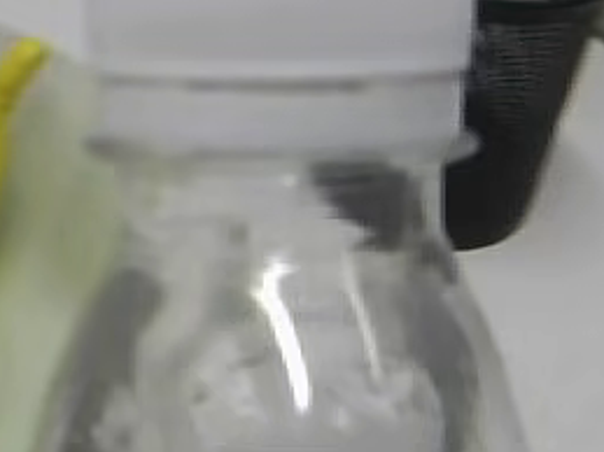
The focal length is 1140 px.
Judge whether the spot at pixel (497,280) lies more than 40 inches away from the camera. no
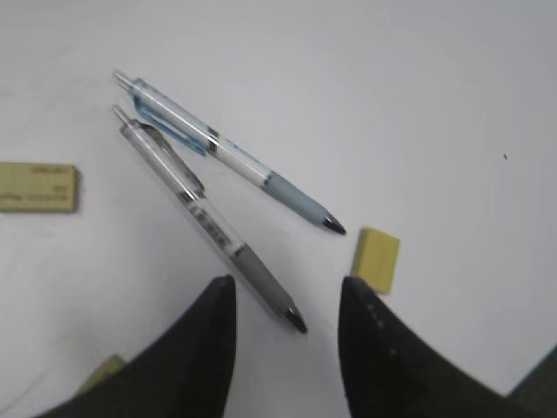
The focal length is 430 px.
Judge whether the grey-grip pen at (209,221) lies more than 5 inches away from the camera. yes
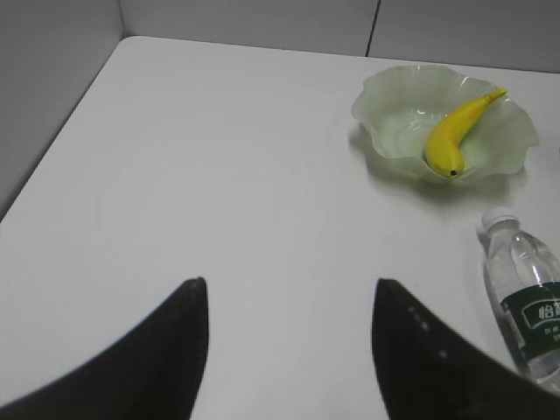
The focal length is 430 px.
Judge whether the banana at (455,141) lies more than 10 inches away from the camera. yes
